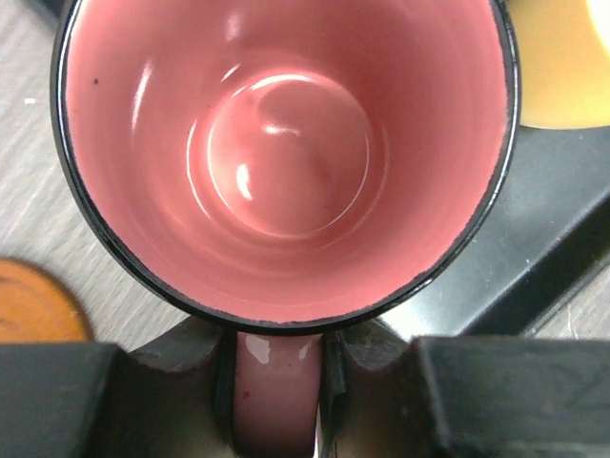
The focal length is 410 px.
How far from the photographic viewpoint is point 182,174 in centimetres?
11.3

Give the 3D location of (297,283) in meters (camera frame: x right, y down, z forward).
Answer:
(-0.002, 0.013, 0.097)

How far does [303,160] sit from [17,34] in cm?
20.1

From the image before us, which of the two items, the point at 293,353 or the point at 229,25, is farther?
the point at 229,25

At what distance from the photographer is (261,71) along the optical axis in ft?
0.396

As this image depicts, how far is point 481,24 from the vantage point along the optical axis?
8.2 centimetres

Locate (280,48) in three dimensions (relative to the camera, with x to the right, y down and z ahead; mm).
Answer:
(-7, -51, 115)

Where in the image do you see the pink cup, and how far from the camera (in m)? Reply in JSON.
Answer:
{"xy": [285, 153], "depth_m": 0.125}

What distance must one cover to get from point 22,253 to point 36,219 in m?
0.021

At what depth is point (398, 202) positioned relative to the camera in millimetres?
105

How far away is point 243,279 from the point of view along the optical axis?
0.097m

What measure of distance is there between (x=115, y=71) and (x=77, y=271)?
6.84 inches

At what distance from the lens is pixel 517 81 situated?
7.9 cm

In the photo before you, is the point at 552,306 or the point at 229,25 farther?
the point at 552,306

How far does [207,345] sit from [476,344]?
58 mm

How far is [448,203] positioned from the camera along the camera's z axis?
0.088 meters

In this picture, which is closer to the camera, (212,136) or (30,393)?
(30,393)

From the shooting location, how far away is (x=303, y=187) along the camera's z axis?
4.93 inches
